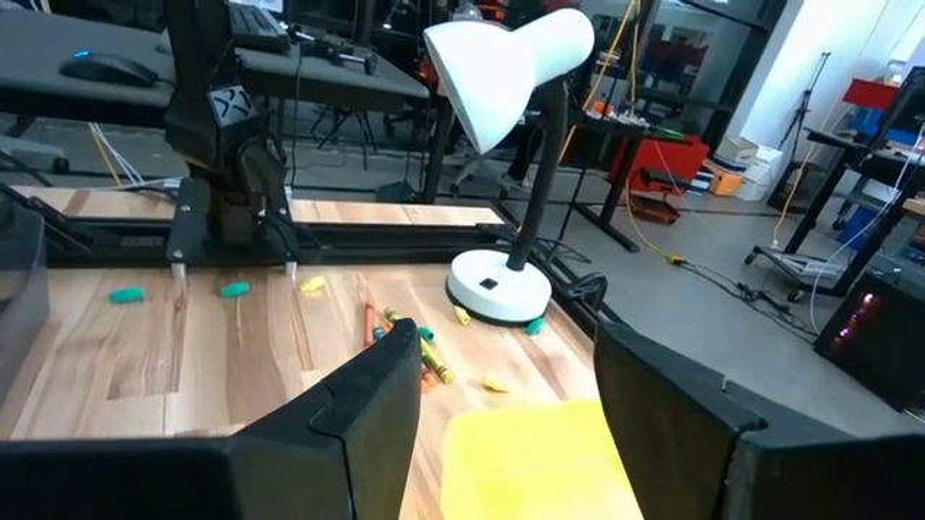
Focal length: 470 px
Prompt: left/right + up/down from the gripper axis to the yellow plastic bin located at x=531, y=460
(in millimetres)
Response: right by 33 millimetres, down by 207 millimetres

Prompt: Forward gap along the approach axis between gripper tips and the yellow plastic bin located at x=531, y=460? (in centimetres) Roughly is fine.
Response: 18 centimetres

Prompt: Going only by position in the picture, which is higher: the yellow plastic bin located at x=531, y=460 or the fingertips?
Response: the fingertips

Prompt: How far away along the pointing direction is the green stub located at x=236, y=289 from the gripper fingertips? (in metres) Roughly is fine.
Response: 0.33 metres

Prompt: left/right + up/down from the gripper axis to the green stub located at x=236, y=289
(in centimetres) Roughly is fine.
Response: left by 24 centimetres, down by 14 centimetres

